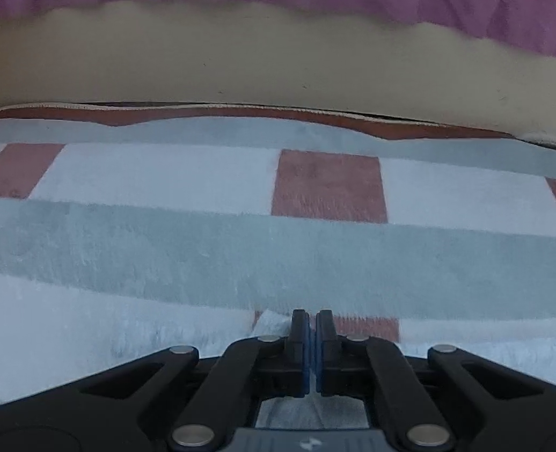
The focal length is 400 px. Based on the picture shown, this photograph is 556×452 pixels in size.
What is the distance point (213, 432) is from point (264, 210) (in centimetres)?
19.1

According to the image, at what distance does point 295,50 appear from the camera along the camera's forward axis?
11.56 inches

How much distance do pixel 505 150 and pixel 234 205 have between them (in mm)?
229

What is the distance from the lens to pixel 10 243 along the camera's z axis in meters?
0.228

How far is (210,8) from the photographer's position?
0.272 m

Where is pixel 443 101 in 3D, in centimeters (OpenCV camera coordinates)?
(13.9, -10.8, 30.9)

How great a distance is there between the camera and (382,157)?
284 millimetres

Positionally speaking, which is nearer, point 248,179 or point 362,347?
point 362,347

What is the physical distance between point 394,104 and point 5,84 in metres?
0.389

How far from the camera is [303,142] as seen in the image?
0.297 meters

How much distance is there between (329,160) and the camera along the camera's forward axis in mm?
281

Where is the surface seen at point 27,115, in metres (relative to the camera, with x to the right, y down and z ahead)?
(-0.257, -0.114, 0.337)

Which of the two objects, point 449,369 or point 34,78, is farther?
point 34,78

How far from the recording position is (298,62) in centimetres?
30.1

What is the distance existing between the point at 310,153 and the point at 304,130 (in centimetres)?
3.0

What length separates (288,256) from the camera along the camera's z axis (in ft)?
0.722

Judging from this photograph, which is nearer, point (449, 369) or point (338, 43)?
point (449, 369)

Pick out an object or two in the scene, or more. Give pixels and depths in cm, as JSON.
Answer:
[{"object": "blanket", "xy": [196, 243], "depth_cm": 22.9}]
